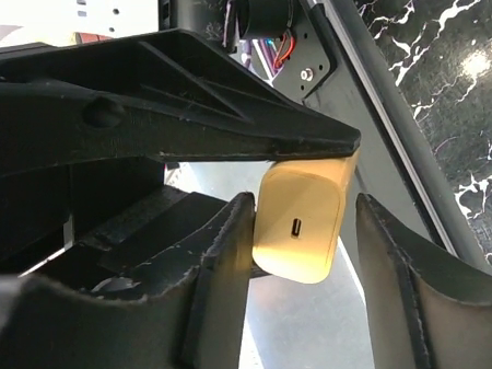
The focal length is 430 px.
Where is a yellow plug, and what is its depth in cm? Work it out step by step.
Pixel: (302, 198)
Edge pixels: (258, 199), (342, 219)
Size in the image = sqrt((342 - 258)^2 + (219 - 199)^2) = 86 px
Real size ≈ 2.7 cm
Distance = focal length * real size / size in the image = 430 * 2.7 / 86 = 13.5 cm
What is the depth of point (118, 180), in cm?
16.0
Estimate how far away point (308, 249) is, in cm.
13.9
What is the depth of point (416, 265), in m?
0.081
